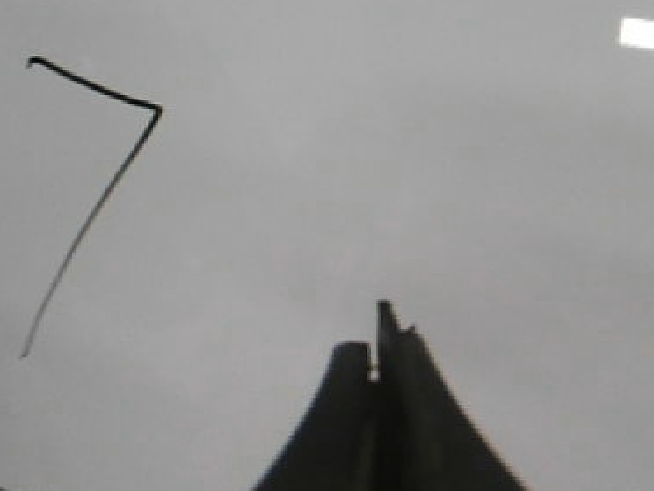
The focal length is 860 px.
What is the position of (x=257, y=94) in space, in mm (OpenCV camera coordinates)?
(-32, -69, 395)

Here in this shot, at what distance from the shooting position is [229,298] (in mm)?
419

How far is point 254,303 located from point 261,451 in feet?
0.235

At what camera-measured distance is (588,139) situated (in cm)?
34.1

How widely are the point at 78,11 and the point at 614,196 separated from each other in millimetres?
268

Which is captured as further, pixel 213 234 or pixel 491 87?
pixel 213 234

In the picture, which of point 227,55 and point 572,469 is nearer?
point 572,469

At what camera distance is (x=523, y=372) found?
0.368 metres

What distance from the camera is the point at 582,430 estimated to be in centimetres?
36.3

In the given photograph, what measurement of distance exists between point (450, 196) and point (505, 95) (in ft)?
0.159

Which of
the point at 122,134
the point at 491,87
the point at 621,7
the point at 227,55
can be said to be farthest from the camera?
the point at 122,134

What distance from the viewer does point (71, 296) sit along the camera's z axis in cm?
45.5

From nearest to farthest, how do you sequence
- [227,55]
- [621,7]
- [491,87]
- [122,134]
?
[621,7]
[491,87]
[227,55]
[122,134]

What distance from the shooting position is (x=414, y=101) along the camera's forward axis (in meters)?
0.365

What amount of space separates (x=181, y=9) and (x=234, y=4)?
0.028 metres

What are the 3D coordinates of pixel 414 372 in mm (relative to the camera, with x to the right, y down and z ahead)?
(10, 15, 102)

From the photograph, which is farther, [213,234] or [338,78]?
[213,234]

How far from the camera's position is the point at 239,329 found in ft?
1.375

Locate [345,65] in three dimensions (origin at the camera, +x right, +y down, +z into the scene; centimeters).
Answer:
(0.8, -7.9, 37.5)

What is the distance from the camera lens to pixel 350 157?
1.252 ft

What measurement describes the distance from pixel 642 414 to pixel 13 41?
34.6 cm

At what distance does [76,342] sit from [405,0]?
0.797 ft

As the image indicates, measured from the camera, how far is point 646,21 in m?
0.324
